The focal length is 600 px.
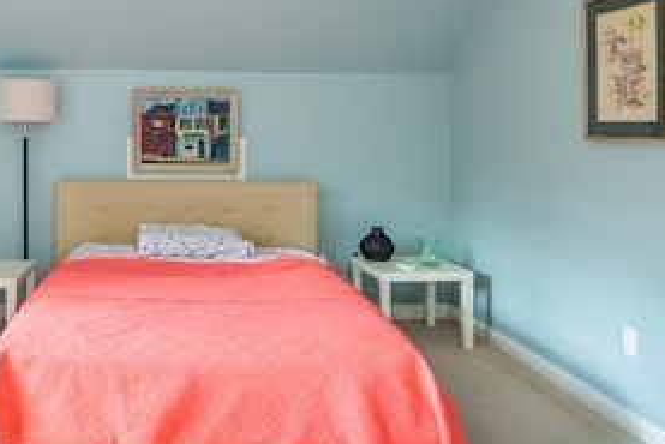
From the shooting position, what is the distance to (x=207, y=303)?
2580 mm

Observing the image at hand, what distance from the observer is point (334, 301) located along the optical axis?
106 inches

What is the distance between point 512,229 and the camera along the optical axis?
147 inches

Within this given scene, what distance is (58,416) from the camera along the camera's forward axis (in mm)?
1878

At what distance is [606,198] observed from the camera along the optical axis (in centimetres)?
303

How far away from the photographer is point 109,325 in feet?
7.06

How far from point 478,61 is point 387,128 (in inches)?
27.6

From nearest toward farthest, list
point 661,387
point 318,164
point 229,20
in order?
point 661,387, point 229,20, point 318,164

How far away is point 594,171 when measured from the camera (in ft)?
10.1

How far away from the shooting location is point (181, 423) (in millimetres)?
2000

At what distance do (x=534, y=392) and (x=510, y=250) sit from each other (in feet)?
2.63

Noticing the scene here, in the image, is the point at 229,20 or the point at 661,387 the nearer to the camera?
the point at 661,387

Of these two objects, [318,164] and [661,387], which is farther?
[318,164]

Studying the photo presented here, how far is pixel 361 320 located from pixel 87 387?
3.45ft

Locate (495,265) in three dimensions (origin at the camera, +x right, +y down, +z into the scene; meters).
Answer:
(0.85, 0.21, 3.92)

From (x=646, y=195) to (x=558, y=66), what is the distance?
76 centimetres

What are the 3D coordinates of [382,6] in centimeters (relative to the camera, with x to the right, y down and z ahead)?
(27, -130, 365)

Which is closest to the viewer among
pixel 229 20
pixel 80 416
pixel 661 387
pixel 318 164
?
pixel 80 416

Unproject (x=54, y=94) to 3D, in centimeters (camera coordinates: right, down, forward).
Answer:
(-172, -78, 335)

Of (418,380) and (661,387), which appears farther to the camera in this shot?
(661,387)

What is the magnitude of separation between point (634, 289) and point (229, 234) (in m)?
1.93

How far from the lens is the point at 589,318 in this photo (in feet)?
10.4

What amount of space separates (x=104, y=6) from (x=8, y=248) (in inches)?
67.6
